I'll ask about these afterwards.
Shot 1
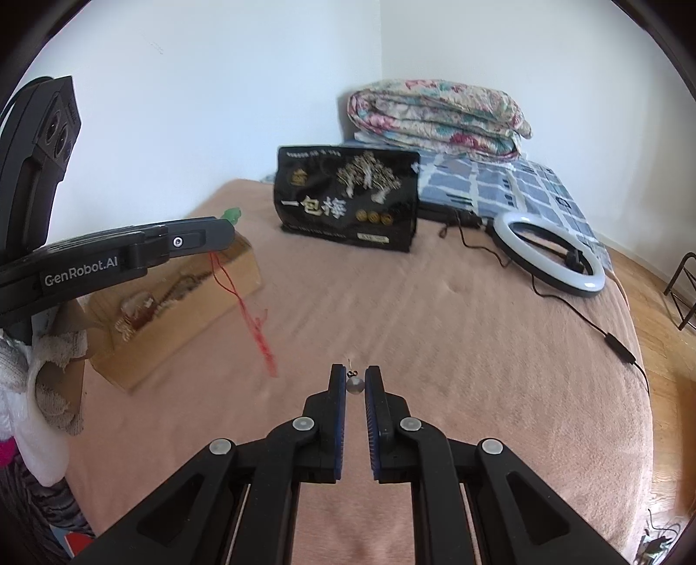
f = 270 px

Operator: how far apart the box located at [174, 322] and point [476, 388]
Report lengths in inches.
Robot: 13.1 inches.
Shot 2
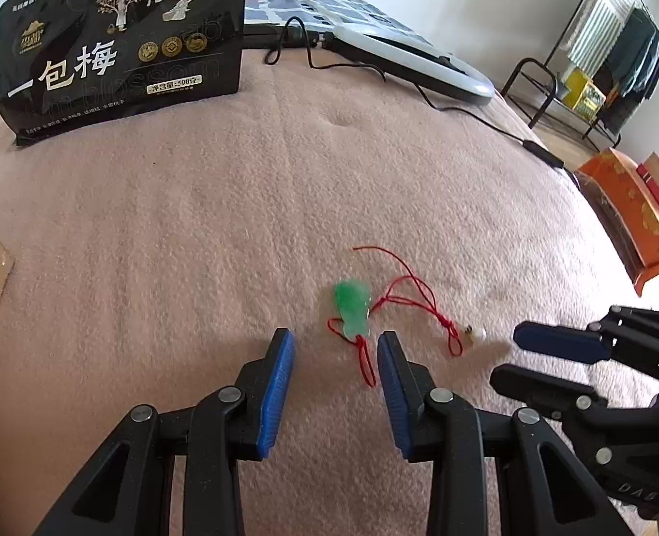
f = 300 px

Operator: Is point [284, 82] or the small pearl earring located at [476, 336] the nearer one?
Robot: The small pearl earring located at [476, 336].
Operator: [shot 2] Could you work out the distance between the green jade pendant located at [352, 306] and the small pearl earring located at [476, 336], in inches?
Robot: 2.7 inches.
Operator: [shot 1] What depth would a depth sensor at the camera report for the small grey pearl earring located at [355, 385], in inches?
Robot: 4.9 inches.
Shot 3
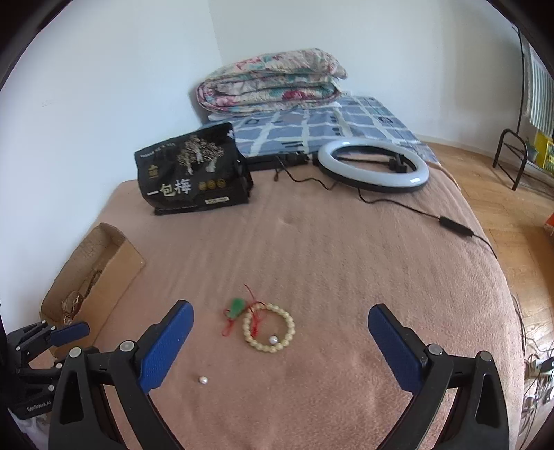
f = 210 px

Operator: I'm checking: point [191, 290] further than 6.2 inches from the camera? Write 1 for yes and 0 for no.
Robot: 1
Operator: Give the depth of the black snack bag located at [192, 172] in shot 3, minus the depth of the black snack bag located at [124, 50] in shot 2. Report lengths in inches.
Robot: 8.9 inches.
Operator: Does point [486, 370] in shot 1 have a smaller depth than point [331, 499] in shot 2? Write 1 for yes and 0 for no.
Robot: 0
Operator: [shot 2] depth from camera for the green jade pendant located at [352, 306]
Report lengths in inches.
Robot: 5.5 inches.
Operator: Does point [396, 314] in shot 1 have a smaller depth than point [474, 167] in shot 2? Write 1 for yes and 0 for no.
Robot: 0
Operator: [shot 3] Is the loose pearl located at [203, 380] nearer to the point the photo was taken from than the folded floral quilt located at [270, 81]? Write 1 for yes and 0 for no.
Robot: 1
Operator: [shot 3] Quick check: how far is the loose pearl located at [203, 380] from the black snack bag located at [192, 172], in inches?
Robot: 13.5 inches.
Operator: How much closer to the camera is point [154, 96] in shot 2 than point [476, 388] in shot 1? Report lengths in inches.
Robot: 2.3 inches.
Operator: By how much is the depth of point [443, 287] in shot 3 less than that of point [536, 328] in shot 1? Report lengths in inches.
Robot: 2.9 inches.
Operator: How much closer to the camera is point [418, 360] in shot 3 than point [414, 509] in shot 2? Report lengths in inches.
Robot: 1.5 inches.
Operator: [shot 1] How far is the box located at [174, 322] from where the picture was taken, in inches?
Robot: 10.1 inches.
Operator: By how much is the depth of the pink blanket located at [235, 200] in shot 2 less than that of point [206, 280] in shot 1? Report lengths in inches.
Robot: 4.5 inches.
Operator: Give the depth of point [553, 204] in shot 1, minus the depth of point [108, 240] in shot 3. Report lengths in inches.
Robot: 10.4 inches.
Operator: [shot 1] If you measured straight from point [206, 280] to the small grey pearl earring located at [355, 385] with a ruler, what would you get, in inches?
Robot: 9.0 inches.
